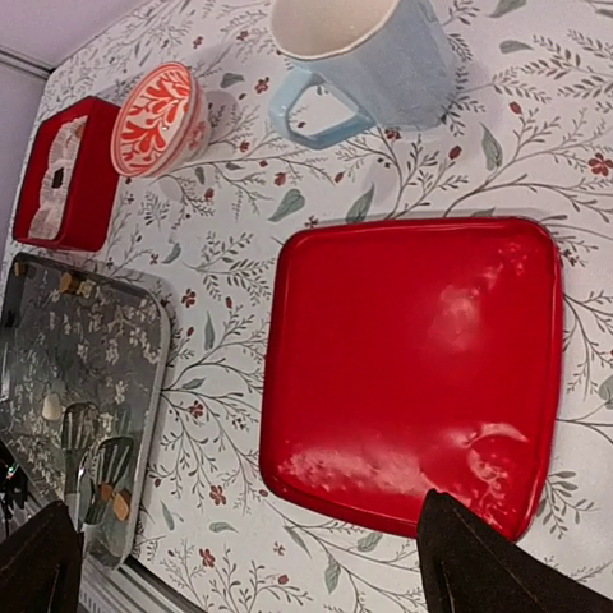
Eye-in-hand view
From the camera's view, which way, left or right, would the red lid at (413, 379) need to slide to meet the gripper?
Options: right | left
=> left
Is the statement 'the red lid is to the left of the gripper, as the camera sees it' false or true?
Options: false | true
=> false
